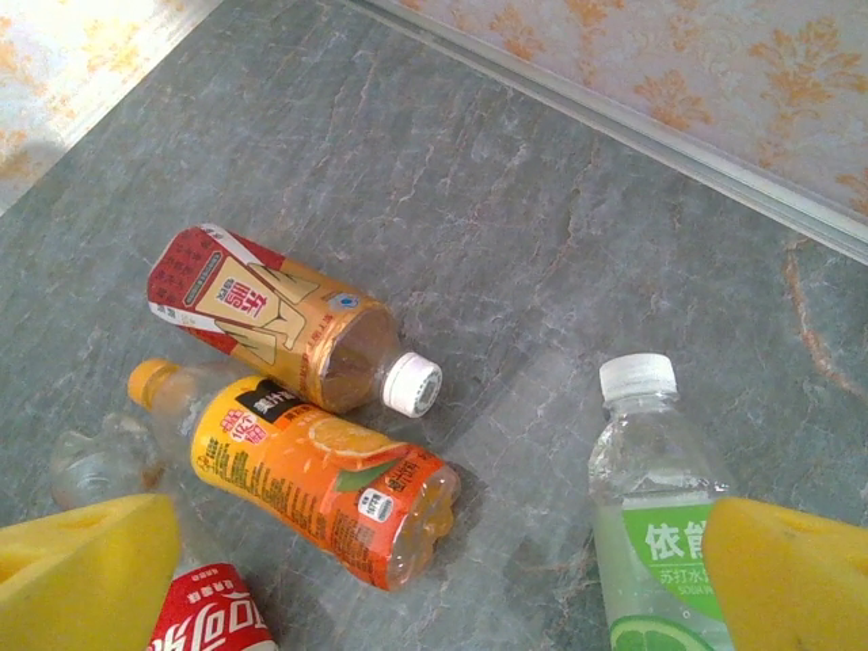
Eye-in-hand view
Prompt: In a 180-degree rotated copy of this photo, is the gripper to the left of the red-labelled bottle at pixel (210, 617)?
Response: Yes

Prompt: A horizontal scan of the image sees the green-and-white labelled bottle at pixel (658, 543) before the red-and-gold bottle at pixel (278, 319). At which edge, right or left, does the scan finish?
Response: Left

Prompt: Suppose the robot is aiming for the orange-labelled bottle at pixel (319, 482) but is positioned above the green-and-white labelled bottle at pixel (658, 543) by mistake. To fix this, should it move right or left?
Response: Left

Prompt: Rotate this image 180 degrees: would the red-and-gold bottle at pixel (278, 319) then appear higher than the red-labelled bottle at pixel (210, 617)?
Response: No

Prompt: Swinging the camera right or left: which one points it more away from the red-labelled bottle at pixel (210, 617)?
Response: Right

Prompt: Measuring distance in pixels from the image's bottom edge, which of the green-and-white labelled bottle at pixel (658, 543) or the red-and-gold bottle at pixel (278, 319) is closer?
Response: The green-and-white labelled bottle

